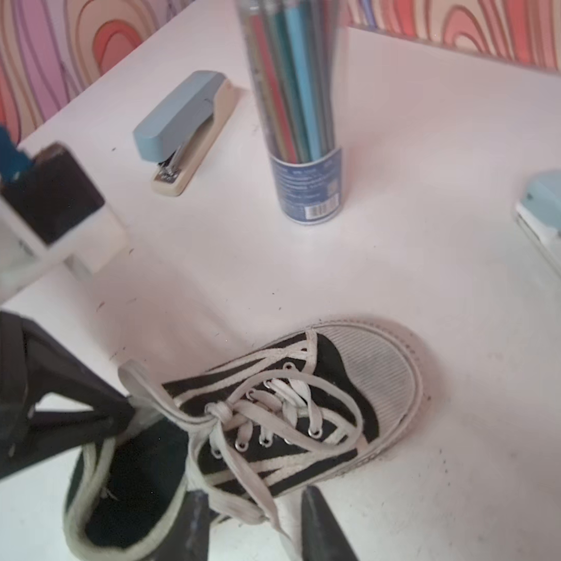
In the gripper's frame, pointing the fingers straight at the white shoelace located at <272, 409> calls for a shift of 7 millimeters right and 75 millimeters down.
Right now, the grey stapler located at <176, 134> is 360 millimeters from the gripper tips.
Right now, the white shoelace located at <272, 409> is 143 millimeters from the gripper tips.
